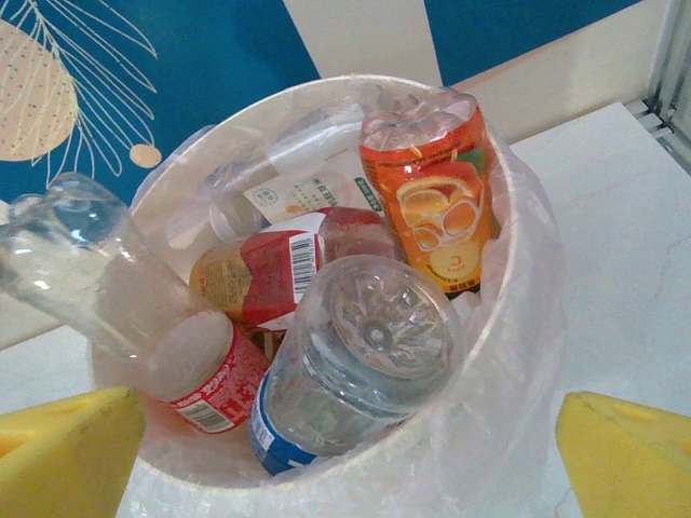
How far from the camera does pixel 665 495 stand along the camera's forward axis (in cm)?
6.4

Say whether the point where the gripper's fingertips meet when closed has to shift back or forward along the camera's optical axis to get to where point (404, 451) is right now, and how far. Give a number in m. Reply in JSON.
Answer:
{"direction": "forward", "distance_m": 0.065}

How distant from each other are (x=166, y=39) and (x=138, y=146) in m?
0.138

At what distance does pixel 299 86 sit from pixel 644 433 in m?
0.292

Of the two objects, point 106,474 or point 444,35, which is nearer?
point 106,474

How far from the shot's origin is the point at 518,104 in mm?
534

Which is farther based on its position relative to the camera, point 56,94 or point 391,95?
point 56,94

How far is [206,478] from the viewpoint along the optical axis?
188 millimetres

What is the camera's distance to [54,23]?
1.226 feet

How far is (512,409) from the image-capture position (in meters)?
0.187

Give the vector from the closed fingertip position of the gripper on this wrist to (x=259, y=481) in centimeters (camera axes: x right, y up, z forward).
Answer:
(-3.7, -6.0, 8.4)

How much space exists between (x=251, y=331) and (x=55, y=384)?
23.80 inches

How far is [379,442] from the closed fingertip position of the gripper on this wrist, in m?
0.075

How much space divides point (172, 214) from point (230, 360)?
0.144 m

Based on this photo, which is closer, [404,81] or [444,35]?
[404,81]

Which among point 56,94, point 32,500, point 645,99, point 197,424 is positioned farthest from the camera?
point 645,99

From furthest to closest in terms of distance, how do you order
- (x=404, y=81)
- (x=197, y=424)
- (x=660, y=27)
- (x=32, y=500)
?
(x=660, y=27) > (x=404, y=81) > (x=197, y=424) > (x=32, y=500)

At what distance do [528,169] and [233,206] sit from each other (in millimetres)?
224

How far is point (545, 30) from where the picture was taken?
459mm

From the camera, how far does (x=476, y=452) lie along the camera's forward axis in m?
0.177

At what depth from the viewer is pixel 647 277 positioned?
431 mm

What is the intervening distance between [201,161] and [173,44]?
6.60 inches

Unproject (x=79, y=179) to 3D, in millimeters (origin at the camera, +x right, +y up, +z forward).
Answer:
(-130, 39, 207)

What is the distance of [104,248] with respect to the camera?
0.198 metres

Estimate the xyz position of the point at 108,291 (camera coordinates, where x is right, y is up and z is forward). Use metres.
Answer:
(-0.113, -0.016, 0.203)

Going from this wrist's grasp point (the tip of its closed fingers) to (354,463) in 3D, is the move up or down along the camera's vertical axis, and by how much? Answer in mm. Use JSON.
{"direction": "down", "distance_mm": 44}

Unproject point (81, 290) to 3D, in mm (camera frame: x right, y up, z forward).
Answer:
(-122, -15, 196)
